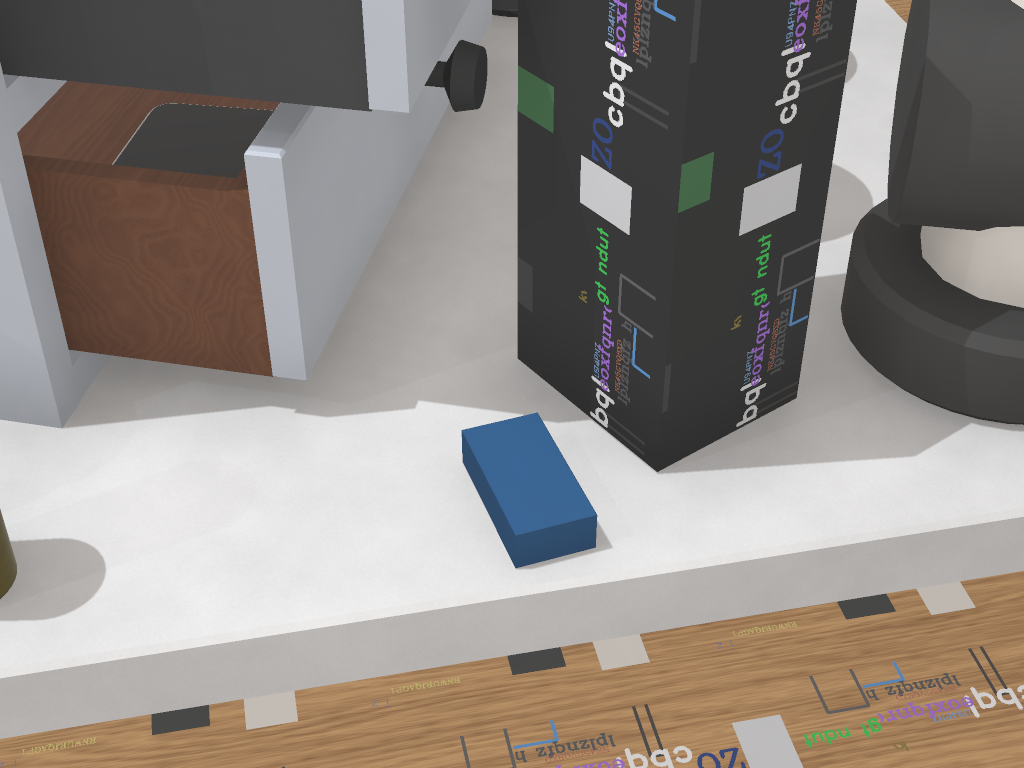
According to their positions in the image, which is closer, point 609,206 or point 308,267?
point 609,206

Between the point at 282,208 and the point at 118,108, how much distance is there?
22.6 centimetres

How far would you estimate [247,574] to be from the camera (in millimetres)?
452

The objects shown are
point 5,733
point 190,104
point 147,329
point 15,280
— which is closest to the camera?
point 5,733

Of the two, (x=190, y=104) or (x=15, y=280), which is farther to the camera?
(x=190, y=104)

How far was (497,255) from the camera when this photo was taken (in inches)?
23.18

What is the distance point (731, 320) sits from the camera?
46.8cm

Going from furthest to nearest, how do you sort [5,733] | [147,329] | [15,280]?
[147,329]
[15,280]
[5,733]

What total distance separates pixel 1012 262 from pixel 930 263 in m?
0.03

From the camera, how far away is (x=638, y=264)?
450 mm

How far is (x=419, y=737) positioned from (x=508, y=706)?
7.8cm

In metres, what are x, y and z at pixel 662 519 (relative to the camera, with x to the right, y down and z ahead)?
(0.048, 0.043, 0.471)

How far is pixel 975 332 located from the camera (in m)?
0.49

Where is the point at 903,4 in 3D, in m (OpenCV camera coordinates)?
(0.598, -0.579, 2.259)

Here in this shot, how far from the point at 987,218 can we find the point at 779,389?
8.8cm

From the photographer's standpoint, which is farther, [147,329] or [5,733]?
[147,329]

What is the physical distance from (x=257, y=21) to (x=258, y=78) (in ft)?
0.06

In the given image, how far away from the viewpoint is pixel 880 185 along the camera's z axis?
0.63 m

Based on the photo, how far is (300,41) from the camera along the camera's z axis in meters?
0.42

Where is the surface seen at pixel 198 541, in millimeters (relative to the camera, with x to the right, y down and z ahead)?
(-98, 49, 463)

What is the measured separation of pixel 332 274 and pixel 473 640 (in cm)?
14.0

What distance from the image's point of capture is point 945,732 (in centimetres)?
118.5

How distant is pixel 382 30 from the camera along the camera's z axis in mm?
412
